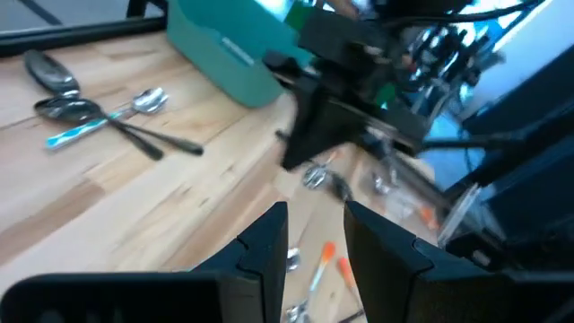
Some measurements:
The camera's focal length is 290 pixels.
From where this photo was taken, how far away is pixel (401,71)? [cm] Leave out the unit.
27.6
From the camera, how far is pixel (410,136)? [cm] Leave out the unit.
22.3
Depth check: which is nearer the camera, pixel (166,269) or pixel (145,279)?
pixel (145,279)
distance camera pixel (26,253)
[cm] Leave out the unit.
25.7
Estimate the distance between the camera and pixel (560,85). [cm] Leave out the unit.
332.5
how far away is pixel (221,33) from pixel (410,136)
[cm] Leave out the unit.
58.8
What's the depth to pixel (221,33)? [cm] Leave out the unit.
67.3
